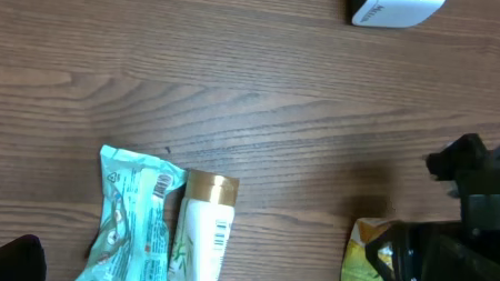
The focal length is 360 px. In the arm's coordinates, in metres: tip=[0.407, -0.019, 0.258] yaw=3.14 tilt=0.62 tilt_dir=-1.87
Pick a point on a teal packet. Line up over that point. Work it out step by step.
Teal packet: at (123, 272)
Spot straight below the gripper: (171, 199)
Error right in the picture ≈ -0.039 m
Error up in the picture ≈ -0.059 m
Picture right, in the arm's axes = (cos(yaw), sin(yaw)) = (cos(3.14), sin(3.14)) = (-1.000, 0.002)
Picture up, in the arm's axes = (-sin(yaw), cos(yaw)) = (-0.002, -1.000)
Move = error right × picture right + error up × picture up = -0.039 × (-1.000, 0.002) + (-0.059) × (-0.002, -1.000) = (0.039, 0.059) m
Goal = tip + move = (0.407, -0.019) + (0.039, 0.059) = (0.446, 0.040) m
Length of the move = √(0.039² + 0.059²) = 0.071 m
Lined up before the move (within 0.02 m)? 0.071 ≥ 0.02, so no
